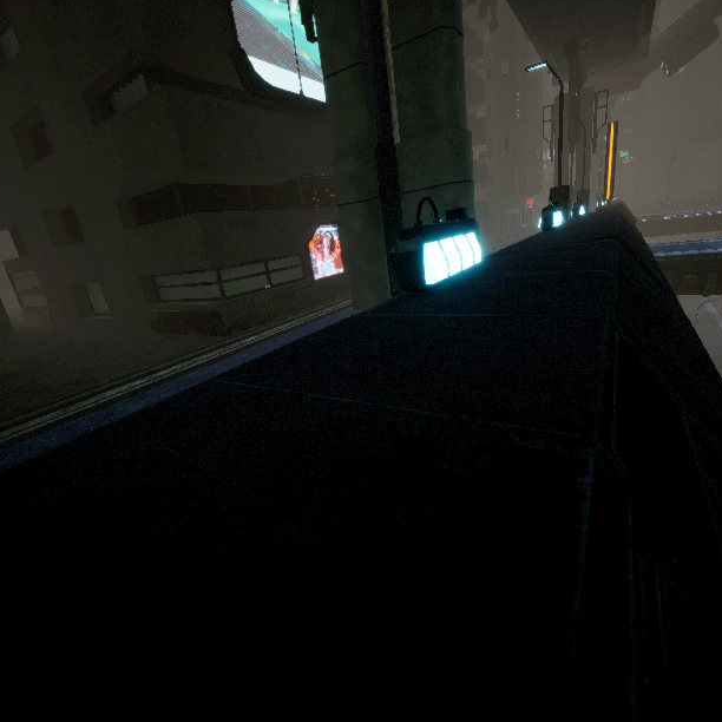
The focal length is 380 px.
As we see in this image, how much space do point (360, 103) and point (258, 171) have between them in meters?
7.55

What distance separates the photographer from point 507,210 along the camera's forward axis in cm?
4053

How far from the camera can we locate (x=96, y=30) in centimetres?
983

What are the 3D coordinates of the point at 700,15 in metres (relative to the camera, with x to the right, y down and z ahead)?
(31.59, -32.28, 34.72)

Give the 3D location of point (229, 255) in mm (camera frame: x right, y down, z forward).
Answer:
(-3908, -3183, 11134)

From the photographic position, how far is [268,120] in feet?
39.3

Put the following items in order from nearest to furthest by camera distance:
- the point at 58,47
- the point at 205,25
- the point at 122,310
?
the point at 205,25 → the point at 58,47 → the point at 122,310

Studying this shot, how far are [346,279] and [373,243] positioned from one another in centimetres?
1019

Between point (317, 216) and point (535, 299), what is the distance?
1363cm

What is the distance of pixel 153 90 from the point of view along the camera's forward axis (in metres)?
10.3

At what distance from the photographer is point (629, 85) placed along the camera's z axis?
40997mm

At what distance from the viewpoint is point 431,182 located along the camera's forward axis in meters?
5.17

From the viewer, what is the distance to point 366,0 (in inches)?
186

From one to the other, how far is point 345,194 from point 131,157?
344 inches

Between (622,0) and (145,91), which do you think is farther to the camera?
(622,0)

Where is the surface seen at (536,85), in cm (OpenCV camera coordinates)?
(1993, -3150, 4245)

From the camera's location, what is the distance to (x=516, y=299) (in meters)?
1.93

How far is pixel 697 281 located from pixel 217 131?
61.1 feet

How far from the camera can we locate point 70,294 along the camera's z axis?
53.4 ft

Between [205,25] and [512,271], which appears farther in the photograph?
[205,25]

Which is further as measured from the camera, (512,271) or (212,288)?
(212,288)

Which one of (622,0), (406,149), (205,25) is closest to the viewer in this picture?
(406,149)

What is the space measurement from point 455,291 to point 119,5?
12567mm
